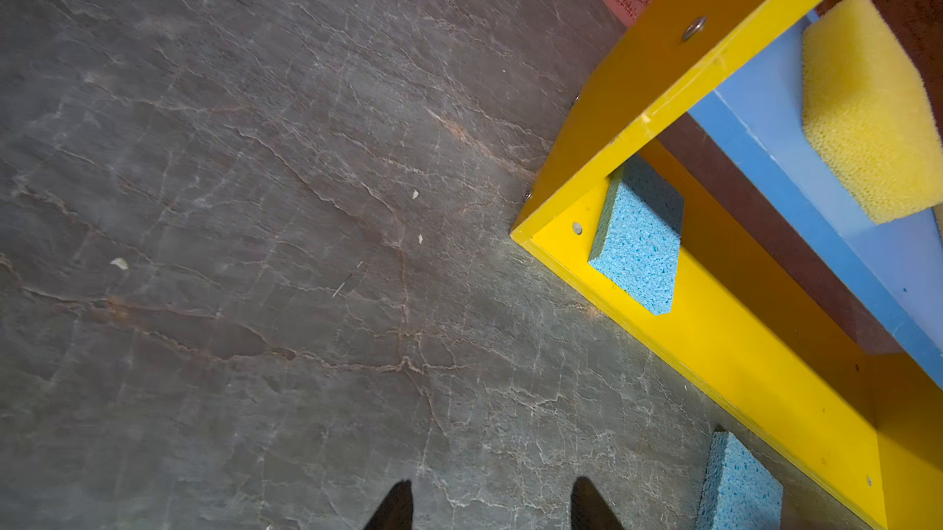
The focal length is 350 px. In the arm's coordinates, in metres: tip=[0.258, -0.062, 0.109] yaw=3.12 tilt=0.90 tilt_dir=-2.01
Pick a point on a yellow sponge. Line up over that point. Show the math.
Yellow sponge: pixel (875, 114)
Where the gripper would land: (398, 466)
Error right in the picture ≈ 0.156 m
Error up in the picture ≈ 0.136 m
Picture right, in the arm's axes = (cos(yaw), sin(yaw)) = (cos(3.12), sin(3.12)) = (-1.000, 0.022)
Picture up, in the arm's axes = (-sin(yaw), cos(yaw)) = (-0.022, -1.000)
Move = error right * picture right + error up * picture up = 0.156 * (-1.000, 0.022) + 0.136 * (-0.022, -1.000) = (-0.159, -0.133) m
Goal = tip + move = (0.258, -0.062) + (-0.159, -0.133) = (0.099, -0.195) m
Length of the move = sqrt((-0.159)^2 + (-0.133)^2) = 0.207 m
Lined up already (within 0.02 m)? 0.207 >= 0.02, so no
